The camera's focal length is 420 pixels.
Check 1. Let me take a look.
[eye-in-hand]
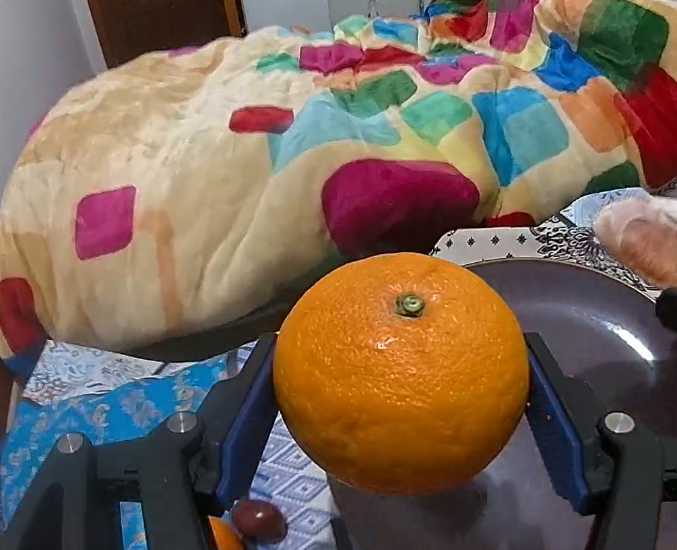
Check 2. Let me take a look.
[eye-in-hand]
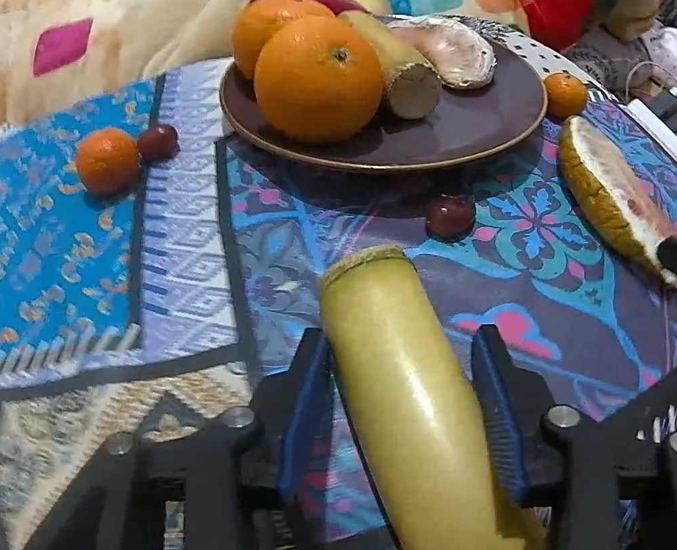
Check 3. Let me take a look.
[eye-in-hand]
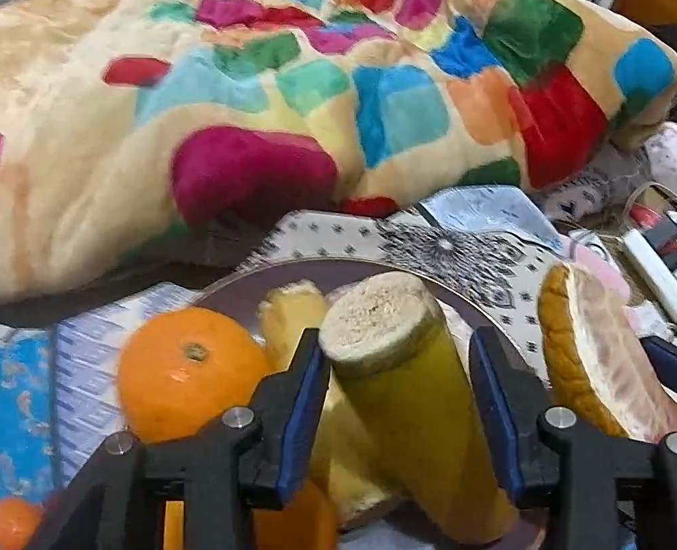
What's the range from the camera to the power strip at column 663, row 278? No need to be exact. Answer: 461 mm.
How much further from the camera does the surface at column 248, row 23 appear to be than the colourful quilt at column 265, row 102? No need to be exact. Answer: 232 mm.
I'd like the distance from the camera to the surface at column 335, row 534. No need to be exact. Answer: 126 mm.
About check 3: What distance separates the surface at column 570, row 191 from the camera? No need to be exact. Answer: 521 mm.
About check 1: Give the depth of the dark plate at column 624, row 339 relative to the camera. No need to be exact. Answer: 184 mm.
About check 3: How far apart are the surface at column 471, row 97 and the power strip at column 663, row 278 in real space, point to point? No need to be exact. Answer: 382 mm.
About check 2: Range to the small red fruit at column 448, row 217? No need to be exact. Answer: 166 mm.
